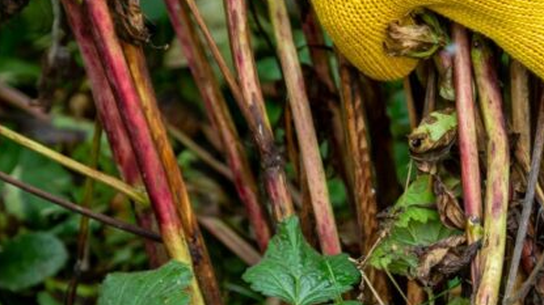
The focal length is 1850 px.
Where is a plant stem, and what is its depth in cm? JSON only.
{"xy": [177, 16], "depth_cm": 97.7}
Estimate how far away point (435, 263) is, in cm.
86.8
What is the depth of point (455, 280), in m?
0.90
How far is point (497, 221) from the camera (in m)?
0.88
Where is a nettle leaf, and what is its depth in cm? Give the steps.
Pixel: (300, 270)
Edges: (260, 261), (355, 282)
Span in pixels = √((355 − 260)² + (282 − 261)²) = 97 px
Physical span ≈ 4.6 cm
Depth = focal length × physical span / span in pixels = 1850 × 4.6 / 97 = 87.7 cm
